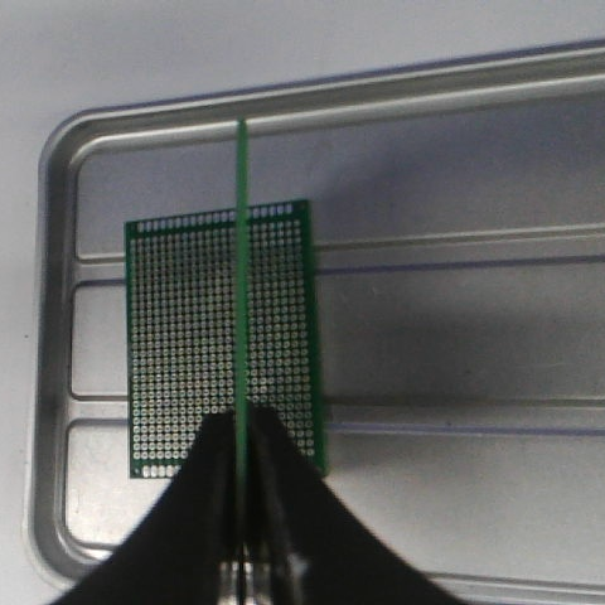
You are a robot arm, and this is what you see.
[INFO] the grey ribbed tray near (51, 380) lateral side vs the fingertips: left
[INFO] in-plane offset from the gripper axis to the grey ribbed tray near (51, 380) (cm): 6.1 left, 2.8 down
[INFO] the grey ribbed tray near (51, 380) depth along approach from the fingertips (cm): 8.0
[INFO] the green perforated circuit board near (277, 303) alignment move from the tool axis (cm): 1.1 right, 0.2 up
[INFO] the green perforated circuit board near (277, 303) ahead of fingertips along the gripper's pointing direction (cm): 7.4
